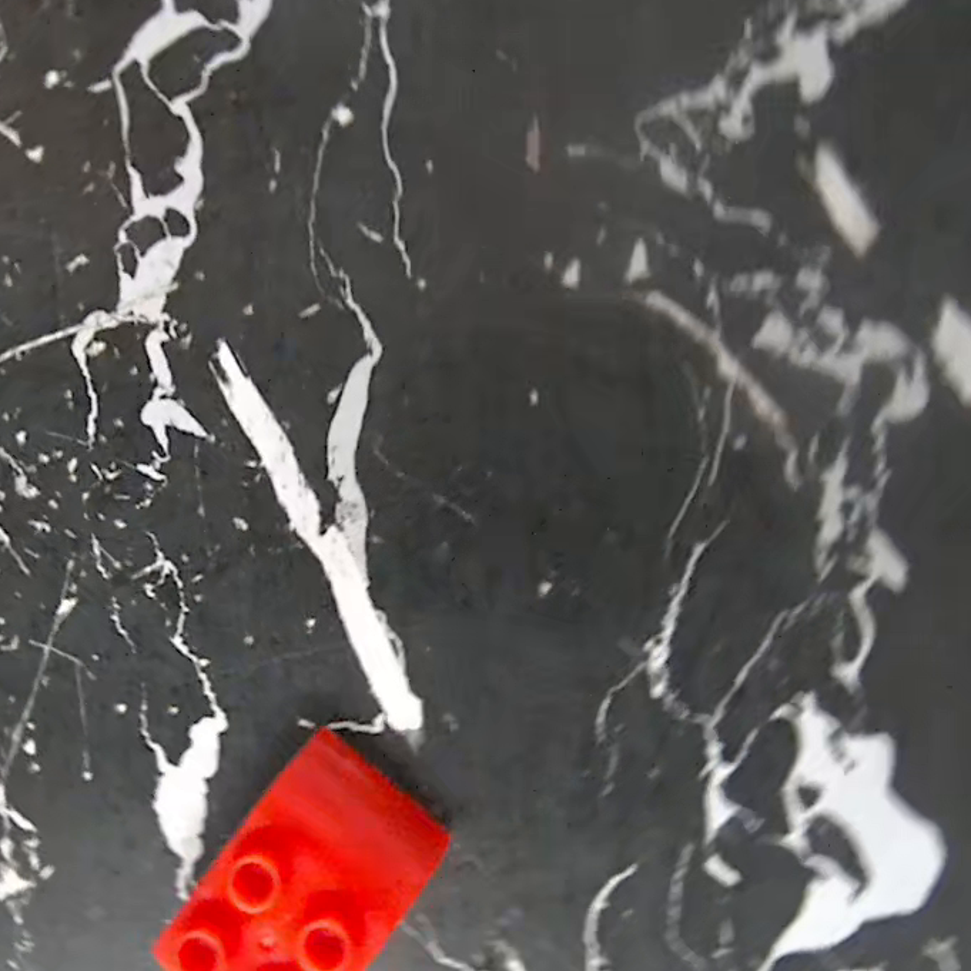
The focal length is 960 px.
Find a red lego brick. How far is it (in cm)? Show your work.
Position in the image: (317, 876)
Opposite edges: (228, 843), (375, 954)
Size in the image = √((375 - 228)² + (954 - 843)²) = 184 px
Actual size ≈ 3.1 cm
Depth = focal length · actual size / size in the image = 960 · 3.1 / 184 = 16.2 cm
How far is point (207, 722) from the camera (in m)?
0.19
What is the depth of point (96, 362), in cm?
19.5
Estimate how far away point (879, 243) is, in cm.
17.4
